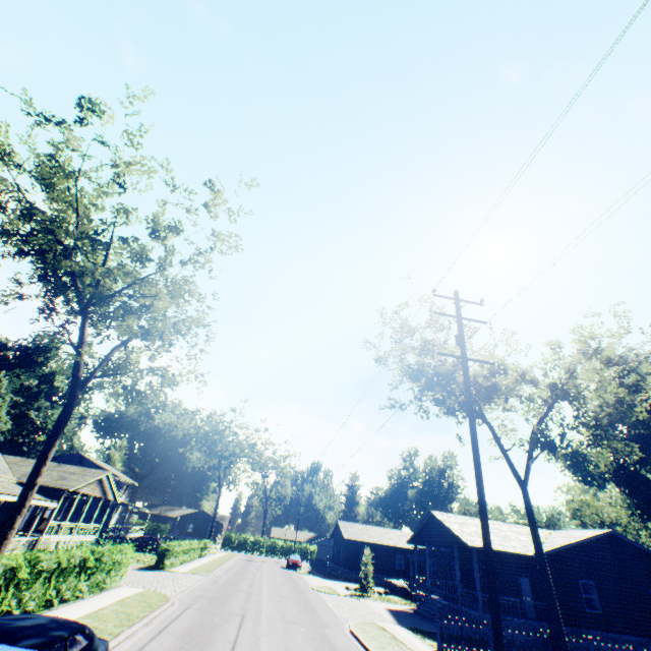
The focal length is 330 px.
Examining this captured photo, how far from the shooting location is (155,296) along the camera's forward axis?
1986 centimetres

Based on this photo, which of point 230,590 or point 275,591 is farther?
point 275,591

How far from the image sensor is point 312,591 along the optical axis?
1061 inches

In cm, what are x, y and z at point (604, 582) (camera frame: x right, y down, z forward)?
(1835, 1688, 2139)

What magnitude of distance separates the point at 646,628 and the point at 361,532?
32372mm

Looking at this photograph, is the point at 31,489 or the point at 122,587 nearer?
the point at 31,489

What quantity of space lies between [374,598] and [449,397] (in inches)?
872

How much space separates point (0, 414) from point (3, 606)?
61.8 m

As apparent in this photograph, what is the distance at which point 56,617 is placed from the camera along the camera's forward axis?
578 cm

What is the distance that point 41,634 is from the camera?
5.05 meters

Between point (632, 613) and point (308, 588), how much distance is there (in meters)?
22.8

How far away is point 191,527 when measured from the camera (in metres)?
79.2

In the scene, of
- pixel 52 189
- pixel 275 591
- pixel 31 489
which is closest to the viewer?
pixel 31 489

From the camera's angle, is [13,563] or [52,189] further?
[52,189]

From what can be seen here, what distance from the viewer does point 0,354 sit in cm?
5850

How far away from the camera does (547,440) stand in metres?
17.0

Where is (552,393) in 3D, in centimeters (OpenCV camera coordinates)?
(1438, 428, 2059)

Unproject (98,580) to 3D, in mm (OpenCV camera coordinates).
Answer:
(-10400, 11657, 14891)

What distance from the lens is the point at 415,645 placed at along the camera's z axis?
1468 cm

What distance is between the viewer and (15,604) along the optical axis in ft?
33.2

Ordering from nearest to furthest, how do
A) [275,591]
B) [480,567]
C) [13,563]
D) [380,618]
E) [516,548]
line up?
[13,563], [380,618], [516,548], [275,591], [480,567]

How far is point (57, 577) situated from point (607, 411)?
25290mm

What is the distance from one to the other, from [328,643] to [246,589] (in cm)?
1261
